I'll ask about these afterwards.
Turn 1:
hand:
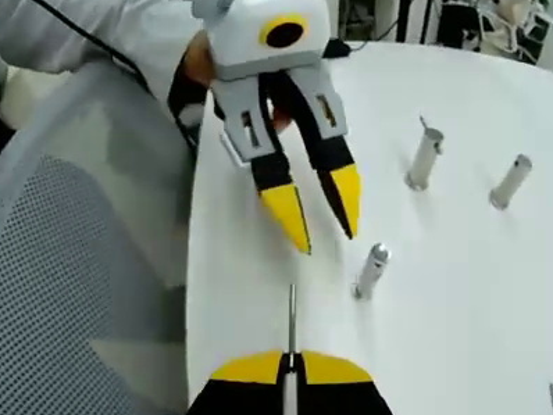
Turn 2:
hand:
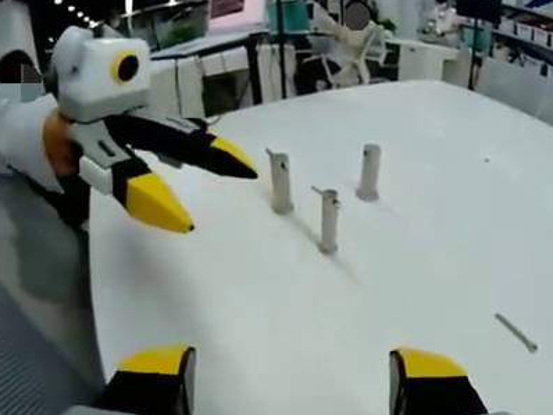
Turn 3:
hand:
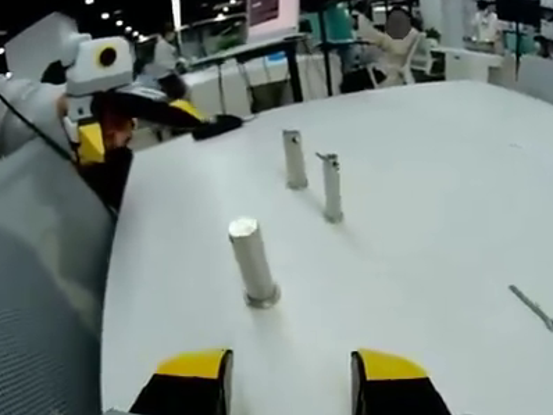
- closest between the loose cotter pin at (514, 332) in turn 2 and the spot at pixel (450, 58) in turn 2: loose cotter pin at (514, 332) in turn 2
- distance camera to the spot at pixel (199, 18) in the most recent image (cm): 473.1
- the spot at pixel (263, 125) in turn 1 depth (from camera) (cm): 18.4
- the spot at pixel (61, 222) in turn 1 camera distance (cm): 17.8
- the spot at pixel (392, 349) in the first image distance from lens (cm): 18.1
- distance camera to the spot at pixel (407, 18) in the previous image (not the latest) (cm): 422.4
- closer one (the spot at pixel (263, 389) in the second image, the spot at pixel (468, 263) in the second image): spot at pixel (263, 389) in the second image
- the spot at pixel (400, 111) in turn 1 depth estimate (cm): 35.2
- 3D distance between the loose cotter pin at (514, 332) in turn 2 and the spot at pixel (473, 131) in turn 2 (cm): 49.5
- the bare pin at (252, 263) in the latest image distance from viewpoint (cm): 17.7
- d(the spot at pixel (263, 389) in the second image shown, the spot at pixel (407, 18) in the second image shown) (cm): 596.8
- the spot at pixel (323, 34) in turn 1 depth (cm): 15.6
